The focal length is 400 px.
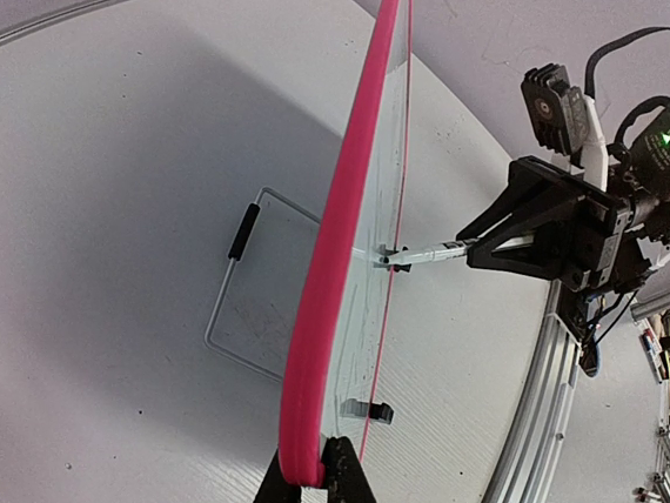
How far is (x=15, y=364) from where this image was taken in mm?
206

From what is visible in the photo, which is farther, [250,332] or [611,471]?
[611,471]

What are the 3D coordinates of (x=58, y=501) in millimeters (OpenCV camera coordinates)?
(-182, 167, 185)

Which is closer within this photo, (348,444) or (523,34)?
(348,444)

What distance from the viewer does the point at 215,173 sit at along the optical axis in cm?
35.1

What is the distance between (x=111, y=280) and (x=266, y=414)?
0.513ft

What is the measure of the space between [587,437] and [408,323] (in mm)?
392

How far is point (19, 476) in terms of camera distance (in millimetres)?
177

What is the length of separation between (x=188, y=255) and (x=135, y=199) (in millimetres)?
67

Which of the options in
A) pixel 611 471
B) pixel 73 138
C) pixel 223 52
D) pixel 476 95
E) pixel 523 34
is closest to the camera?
pixel 73 138

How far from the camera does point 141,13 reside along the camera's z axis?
0.387 metres

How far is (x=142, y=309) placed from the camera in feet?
0.893

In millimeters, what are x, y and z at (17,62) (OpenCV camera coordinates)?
(-316, -190, 280)

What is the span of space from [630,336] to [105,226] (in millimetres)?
960

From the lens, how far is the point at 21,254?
0.771ft

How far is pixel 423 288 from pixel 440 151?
0.239 m

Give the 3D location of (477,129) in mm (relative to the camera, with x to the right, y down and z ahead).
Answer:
(259, -218, 670)

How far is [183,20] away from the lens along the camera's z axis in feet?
1.364

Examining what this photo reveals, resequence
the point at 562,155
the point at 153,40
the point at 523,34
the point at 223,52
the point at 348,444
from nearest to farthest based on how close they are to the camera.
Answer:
1. the point at 348,444
2. the point at 562,155
3. the point at 153,40
4. the point at 223,52
5. the point at 523,34

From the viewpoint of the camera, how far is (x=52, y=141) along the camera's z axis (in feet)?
0.912

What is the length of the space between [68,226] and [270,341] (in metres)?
0.188

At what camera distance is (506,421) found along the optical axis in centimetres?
41.7

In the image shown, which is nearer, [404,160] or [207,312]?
[207,312]
